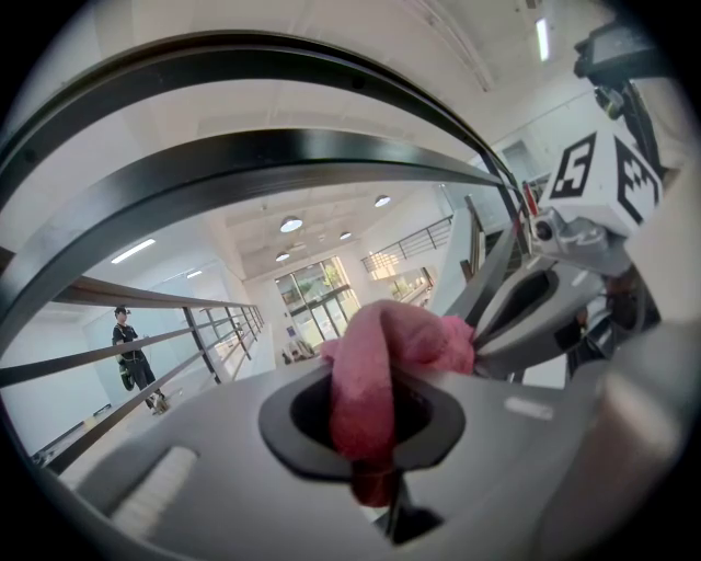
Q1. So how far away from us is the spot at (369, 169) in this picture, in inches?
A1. 4.6 in.

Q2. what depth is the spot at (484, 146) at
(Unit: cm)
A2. 48.9 cm.

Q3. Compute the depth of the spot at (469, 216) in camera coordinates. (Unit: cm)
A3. 363.8 cm.

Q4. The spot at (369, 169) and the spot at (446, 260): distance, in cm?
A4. 329.4 cm.

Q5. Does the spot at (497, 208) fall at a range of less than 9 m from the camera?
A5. Yes.

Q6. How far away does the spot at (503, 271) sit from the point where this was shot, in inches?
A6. 8.5 in.

